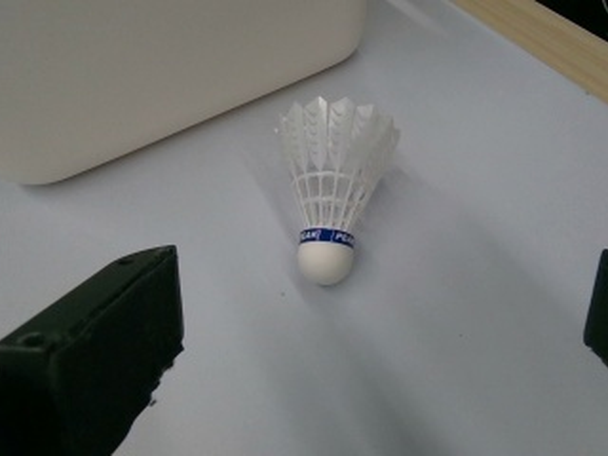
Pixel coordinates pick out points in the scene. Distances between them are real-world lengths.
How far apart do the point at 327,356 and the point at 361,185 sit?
8.0 centimetres

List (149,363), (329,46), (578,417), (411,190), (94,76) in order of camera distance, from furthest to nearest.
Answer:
1. (329,46)
2. (411,190)
3. (94,76)
4. (578,417)
5. (149,363)

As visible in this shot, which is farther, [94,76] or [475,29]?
[475,29]

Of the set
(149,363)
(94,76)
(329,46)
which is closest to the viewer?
(149,363)

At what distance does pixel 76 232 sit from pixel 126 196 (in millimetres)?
31

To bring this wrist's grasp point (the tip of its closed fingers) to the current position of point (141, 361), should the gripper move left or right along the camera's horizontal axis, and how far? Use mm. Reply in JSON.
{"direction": "left", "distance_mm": 47}

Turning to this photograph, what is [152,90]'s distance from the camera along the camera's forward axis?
0.222m

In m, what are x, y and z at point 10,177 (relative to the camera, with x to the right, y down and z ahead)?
(-0.154, -0.027, 0.232)

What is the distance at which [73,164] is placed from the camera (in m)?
0.232

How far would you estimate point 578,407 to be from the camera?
0.534 ft

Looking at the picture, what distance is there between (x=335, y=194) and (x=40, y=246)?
0.159m

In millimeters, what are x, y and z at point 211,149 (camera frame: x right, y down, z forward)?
(-55, -48, 257)

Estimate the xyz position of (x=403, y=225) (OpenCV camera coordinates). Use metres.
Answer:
(0.054, -0.002, 0.217)

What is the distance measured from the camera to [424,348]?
0.598 feet

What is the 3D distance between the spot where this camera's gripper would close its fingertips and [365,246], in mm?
103

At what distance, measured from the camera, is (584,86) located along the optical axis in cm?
27.9

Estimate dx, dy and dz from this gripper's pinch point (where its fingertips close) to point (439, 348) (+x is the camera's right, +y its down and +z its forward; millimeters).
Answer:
(42, 48, 71)

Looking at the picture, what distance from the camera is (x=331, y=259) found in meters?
0.186

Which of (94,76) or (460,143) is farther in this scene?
(460,143)

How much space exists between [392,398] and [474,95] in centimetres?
20.1

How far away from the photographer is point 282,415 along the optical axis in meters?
0.173

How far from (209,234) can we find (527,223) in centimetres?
17.0

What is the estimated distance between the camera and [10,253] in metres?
0.227

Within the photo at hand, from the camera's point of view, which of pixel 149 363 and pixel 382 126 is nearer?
pixel 149 363

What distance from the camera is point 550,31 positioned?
324 millimetres

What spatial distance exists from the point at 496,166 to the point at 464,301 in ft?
0.296

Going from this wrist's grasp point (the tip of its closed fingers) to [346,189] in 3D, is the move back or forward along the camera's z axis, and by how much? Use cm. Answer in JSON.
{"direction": "forward", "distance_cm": 7.9}
